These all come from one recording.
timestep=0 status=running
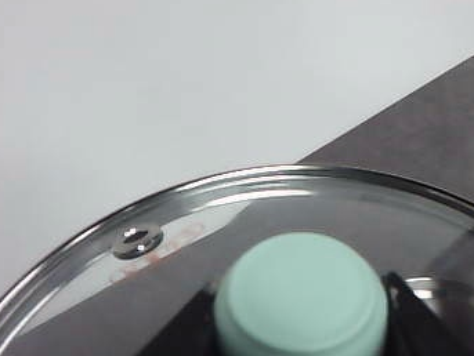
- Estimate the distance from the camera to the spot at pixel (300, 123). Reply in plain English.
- The spot at pixel (300, 123) sits 33.3 in from the camera.
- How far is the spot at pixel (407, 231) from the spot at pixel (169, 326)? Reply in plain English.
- The Euclidean distance from the spot at pixel (407, 231) to the spot at pixel (169, 326) measures 3.5 in.
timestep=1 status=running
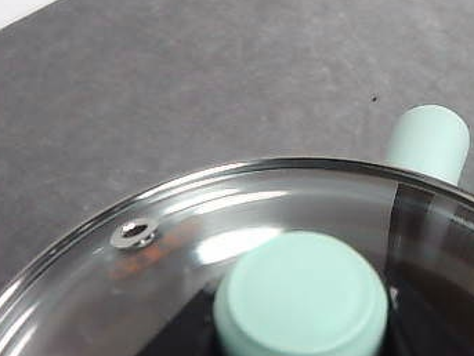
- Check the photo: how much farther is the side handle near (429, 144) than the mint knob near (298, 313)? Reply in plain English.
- The distance from the camera to the side handle near (429, 144) minus the distance to the mint knob near (298, 313) comes out to 5.3 in.
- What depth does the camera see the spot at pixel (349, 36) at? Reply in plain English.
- The spot at pixel (349, 36) lies at roughly 20.3 in from the camera.
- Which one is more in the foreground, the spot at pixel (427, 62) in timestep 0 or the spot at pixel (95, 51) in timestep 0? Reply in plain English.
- In the comparison between the spot at pixel (427, 62) in timestep 0 and the spot at pixel (95, 51) in timestep 0, the closer to the camera is the spot at pixel (95, 51) in timestep 0.
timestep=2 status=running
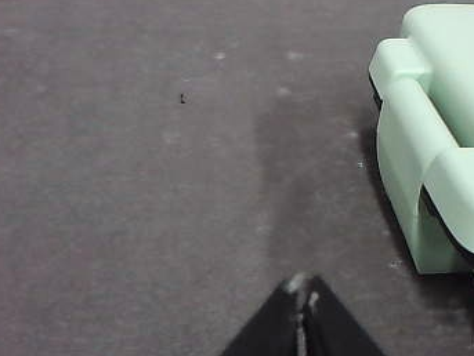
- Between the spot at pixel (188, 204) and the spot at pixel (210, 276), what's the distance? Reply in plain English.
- Between the spot at pixel (188, 204) and the spot at pixel (210, 276), the distance is 2.3 in.
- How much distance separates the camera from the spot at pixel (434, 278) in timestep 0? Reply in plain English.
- The spot at pixel (434, 278) in timestep 0 sits 6.4 in from the camera.
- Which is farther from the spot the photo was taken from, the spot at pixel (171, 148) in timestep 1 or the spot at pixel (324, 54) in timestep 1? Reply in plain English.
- Looking at the spot at pixel (171, 148) in timestep 1 and the spot at pixel (324, 54) in timestep 1, the one further back is the spot at pixel (324, 54) in timestep 1.
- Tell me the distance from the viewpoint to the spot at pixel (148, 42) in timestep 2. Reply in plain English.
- The z-distance from the camera to the spot at pixel (148, 42) in timestep 2 is 21.8 in.
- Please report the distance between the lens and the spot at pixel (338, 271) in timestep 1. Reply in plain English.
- In camera coordinates, the spot at pixel (338, 271) in timestep 1 has a depth of 4.3 in.
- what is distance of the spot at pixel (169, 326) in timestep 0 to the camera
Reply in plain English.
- The range from the camera to the spot at pixel (169, 326) in timestep 0 is 4.1 in.
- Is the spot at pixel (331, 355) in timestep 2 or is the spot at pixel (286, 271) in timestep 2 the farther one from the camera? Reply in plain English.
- Between the spot at pixel (331, 355) in timestep 2 and the spot at pixel (286, 271) in timestep 2, the one lying at greater depth is the spot at pixel (286, 271) in timestep 2.
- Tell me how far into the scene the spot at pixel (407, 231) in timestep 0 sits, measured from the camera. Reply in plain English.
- Measured from the camera, the spot at pixel (407, 231) in timestep 0 is 6.8 in away.
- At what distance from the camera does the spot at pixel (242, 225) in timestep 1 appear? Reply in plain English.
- The distance from the camera to the spot at pixel (242, 225) in timestep 1 is 7.0 in.
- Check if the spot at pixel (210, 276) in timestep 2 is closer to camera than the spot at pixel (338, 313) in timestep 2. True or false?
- False.
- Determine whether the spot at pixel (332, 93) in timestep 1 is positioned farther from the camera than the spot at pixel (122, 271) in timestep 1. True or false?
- True.
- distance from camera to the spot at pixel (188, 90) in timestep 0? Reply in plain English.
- As far as I can tell, the spot at pixel (188, 90) in timestep 0 is 28.1 in from the camera.
